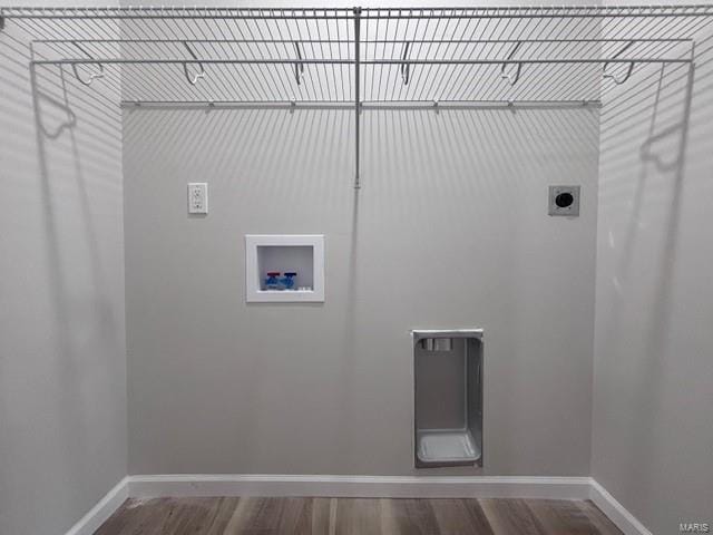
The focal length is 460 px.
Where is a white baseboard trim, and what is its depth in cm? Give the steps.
Pixel: (353, 485)
Edges: (129, 485), (587, 488)
Size in pixels = √((587 - 129)² + (488 - 485)²) = 458 px
Actual size ≈ 166.1 cm
Depth = focal length · actual size / size in pixels = 460 · 166.1 / 458 = 166.8 cm
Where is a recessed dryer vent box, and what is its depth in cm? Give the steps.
Pixel: (448, 397)
Edges: (448, 330), (448, 465)
Size in pixels = 465 - 330 = 135 px
Actual size ≈ 51.3 cm
Depth = focal length · actual size / size in pixels = 460 · 51.3 / 135 = 174.8 cm
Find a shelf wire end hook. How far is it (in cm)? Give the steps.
Pixel: (91, 75)
Edges: (76, 41), (93, 81)
Size in pixels = √((93 - 76)² + (81 - 41)²) = 43 px
Actual size ≈ 13.2 cm
Depth = focal length · actual size / size in pixels = 460 · 13.2 / 43 = 141.2 cm
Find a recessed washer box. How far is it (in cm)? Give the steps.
Pixel: (283, 263)
Edges: (245, 268), (323, 268)
Size in pixels = 323 - 245 = 78 px
Actual size ≈ 28.1 cm
Depth = focal length · actual size / size in pixels = 460 · 28.1 / 78 = 165.7 cm
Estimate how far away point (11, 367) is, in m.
1.218
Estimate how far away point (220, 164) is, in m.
1.625
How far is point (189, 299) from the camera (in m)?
1.638
